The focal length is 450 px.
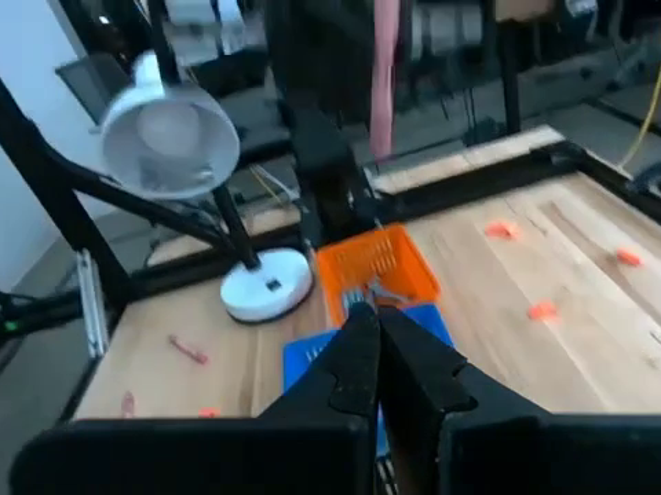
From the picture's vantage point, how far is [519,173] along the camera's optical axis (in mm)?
673

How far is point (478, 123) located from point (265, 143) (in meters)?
2.136

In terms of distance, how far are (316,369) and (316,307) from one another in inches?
19.78

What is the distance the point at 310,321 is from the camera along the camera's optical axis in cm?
54.9

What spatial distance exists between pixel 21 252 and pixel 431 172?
9.310 ft

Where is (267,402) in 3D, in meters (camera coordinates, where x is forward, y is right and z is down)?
(0.463, -0.065, 0.160)

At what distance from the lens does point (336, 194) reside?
64.5 cm

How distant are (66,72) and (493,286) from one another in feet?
9.084

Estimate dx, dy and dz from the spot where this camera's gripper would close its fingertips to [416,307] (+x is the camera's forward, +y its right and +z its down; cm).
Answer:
(32.6, 7.2, 4.0)

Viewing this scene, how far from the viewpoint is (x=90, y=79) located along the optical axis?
8.205 feet

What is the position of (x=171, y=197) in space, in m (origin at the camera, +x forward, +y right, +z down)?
(0.488, -0.173, -0.055)

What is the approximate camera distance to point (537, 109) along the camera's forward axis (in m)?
2.959

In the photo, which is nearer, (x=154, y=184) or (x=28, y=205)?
(x=154, y=184)

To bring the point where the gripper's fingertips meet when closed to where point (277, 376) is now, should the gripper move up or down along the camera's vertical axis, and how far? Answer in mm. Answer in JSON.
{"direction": "down", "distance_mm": 122}

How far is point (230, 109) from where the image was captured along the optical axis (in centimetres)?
129.9

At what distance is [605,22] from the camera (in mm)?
2820

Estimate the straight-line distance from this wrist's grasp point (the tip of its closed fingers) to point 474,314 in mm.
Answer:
402

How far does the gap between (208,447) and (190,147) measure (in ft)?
1.543

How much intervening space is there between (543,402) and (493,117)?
293.4cm

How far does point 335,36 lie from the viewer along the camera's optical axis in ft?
0.719

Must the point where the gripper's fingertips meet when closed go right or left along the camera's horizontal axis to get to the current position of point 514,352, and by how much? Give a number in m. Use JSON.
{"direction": "right", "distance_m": 0.164}

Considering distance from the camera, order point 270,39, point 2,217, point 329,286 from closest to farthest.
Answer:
point 270,39 → point 329,286 → point 2,217

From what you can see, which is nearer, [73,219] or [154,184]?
[154,184]

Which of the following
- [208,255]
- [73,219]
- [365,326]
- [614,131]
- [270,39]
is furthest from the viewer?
[614,131]

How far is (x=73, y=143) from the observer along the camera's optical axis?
2.913m

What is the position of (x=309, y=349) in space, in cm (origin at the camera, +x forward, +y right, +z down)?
(43.9, -2.1, 10.1)

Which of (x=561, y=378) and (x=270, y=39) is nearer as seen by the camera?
(x=270, y=39)
